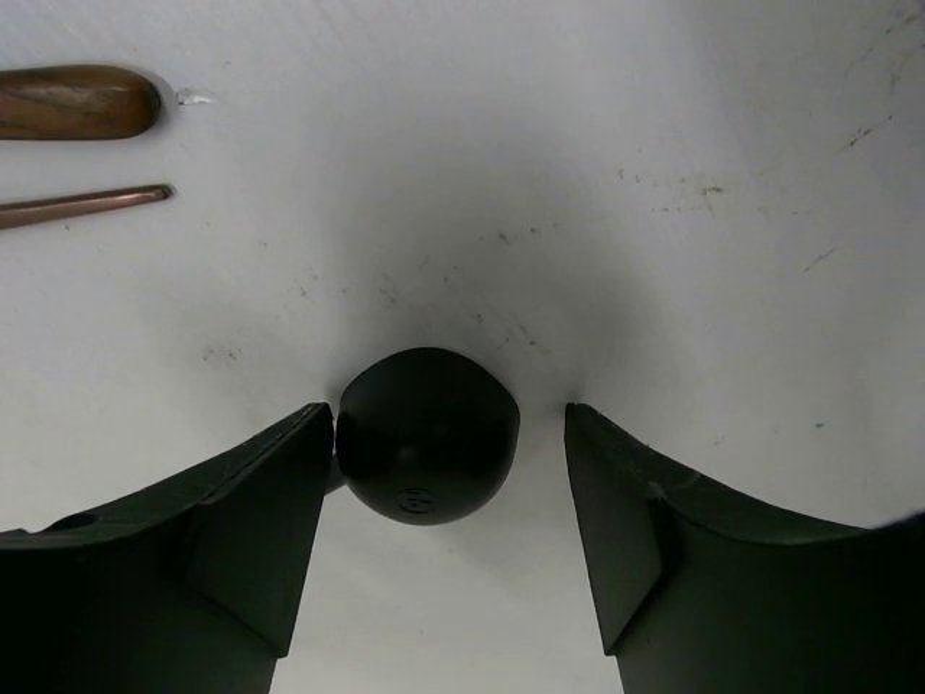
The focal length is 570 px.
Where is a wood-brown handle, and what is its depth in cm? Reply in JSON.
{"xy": [72, 101], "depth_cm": 10.0}
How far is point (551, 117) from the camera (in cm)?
10.2
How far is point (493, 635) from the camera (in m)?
0.240
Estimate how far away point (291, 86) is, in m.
0.101
